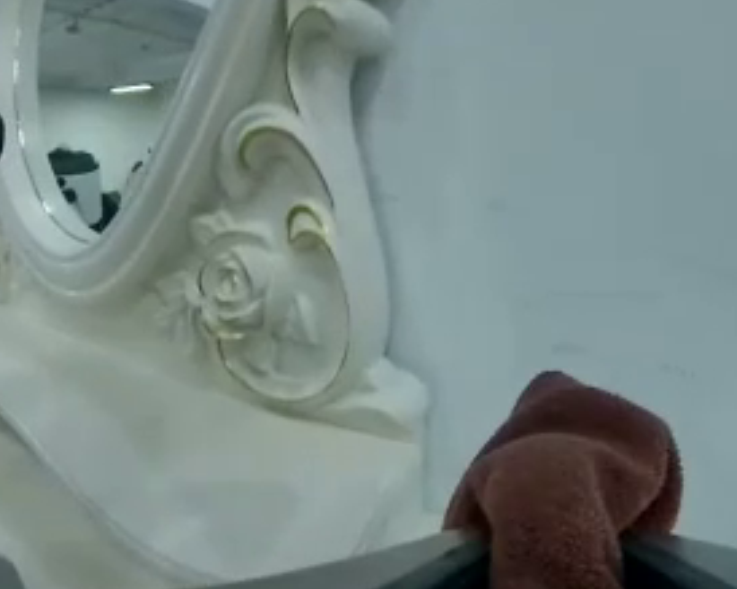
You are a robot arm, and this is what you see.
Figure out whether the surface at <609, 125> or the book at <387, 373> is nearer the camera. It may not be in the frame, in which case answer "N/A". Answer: N/A
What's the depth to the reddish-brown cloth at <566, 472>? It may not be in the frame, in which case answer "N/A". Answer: By my estimate, the reddish-brown cloth at <566, 472> is 3.2 inches from the camera.
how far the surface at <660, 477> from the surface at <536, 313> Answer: The surface at <660, 477> and the surface at <536, 313> are 6.8 inches apart.
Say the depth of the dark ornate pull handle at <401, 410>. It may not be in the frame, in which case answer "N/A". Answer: N/A
